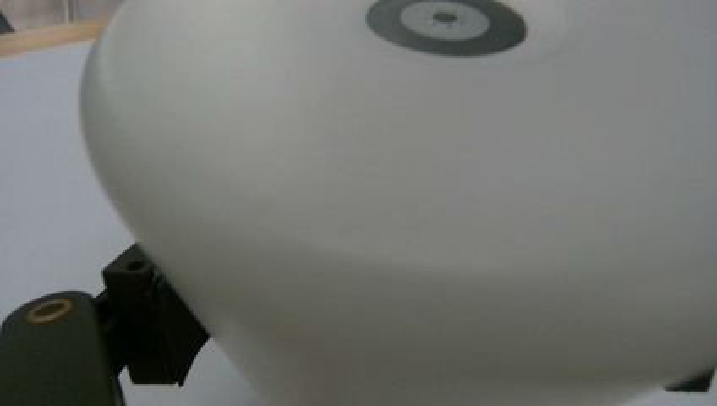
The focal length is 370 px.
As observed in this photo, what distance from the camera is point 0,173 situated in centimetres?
20.6

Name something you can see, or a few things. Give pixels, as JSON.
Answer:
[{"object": "bowl", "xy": [406, 210]}]

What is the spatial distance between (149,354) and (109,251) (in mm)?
133

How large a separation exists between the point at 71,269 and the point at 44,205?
1.99 inches

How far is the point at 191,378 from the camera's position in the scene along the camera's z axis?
14.0 cm

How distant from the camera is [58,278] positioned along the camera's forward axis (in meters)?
0.165

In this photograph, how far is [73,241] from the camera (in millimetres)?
178

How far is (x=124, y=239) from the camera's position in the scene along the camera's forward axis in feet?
0.586

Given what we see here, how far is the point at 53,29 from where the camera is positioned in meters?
0.348

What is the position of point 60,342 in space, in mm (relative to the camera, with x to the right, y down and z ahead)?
(-45, 21, 54)

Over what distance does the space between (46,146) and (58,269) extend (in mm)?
98

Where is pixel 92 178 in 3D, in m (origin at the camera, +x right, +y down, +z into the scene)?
(-0.149, -0.014, 0.204)

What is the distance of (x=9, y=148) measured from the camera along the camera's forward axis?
0.220m

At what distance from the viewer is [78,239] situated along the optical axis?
17.8 centimetres
